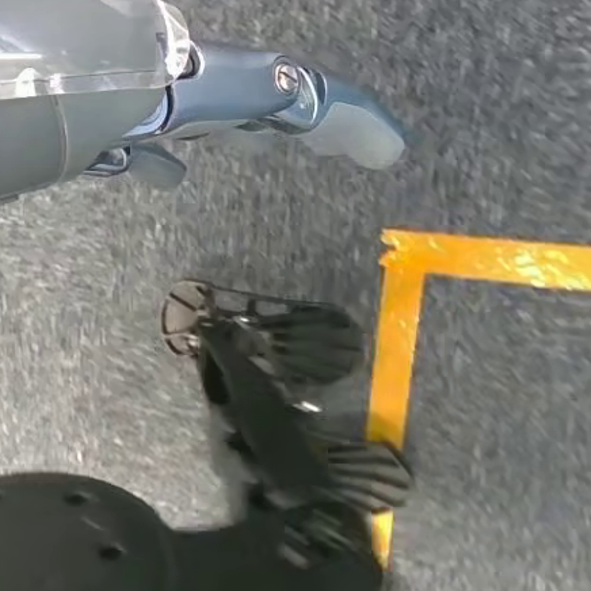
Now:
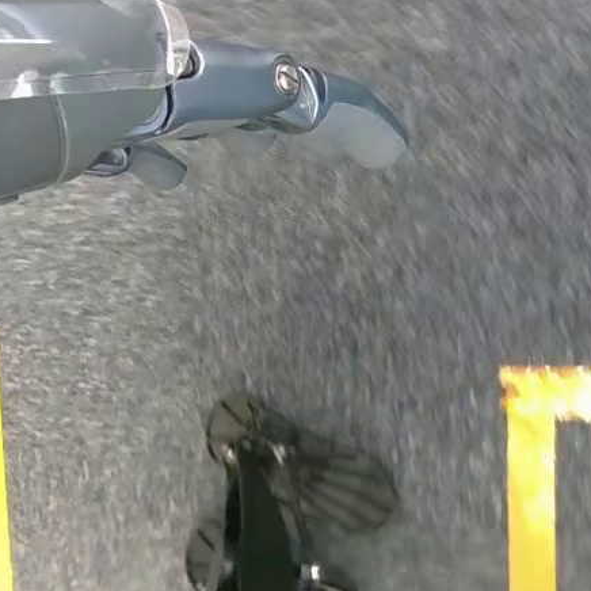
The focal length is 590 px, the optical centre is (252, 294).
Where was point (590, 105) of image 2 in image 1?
out of view
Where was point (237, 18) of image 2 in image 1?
out of view
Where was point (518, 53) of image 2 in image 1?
out of view
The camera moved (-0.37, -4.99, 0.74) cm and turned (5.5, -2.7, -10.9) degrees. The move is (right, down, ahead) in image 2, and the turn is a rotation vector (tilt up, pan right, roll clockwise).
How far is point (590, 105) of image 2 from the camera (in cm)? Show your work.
In image 1: out of view, so can't triangulate
Estimated depth ≈ 34.6 cm
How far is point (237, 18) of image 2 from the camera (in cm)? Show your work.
In image 1: out of view, so can't triangulate
Estimated depth ≈ 43.9 cm
